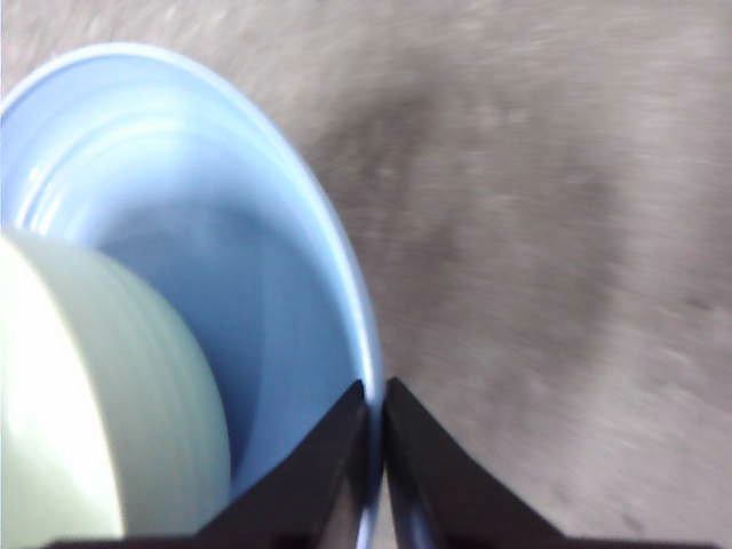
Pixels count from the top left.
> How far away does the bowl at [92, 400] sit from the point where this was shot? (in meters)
0.133 meters
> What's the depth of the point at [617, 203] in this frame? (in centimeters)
20.4 centimeters
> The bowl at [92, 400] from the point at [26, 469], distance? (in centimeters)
6.7 centimeters
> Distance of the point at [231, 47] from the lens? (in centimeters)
35.0 centimeters
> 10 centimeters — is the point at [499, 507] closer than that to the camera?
Yes
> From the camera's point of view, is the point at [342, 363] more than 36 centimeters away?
No
